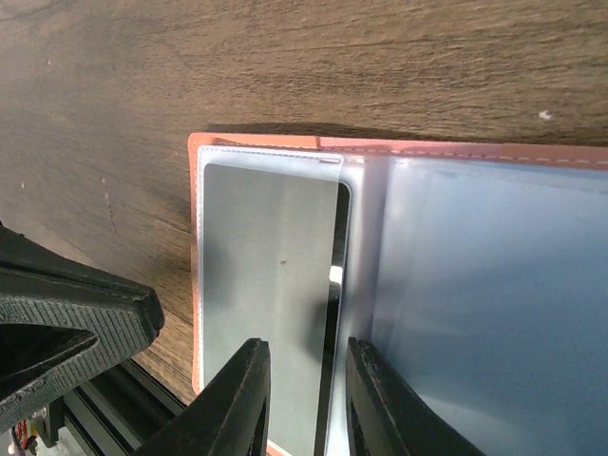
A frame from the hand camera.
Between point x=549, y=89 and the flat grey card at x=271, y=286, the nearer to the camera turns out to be point x=549, y=89.
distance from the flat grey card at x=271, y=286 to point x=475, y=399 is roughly 59 mm
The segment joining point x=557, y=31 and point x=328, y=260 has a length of 66 mm.
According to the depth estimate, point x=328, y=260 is 94 mm from the camera.
